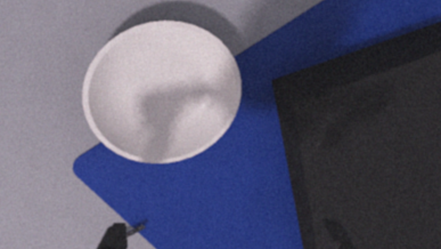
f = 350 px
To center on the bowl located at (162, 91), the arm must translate left.
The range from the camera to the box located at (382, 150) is 0.234 m.
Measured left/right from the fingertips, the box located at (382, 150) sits 0.108 m to the right.
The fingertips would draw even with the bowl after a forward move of 0.049 m.
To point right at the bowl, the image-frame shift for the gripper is up.
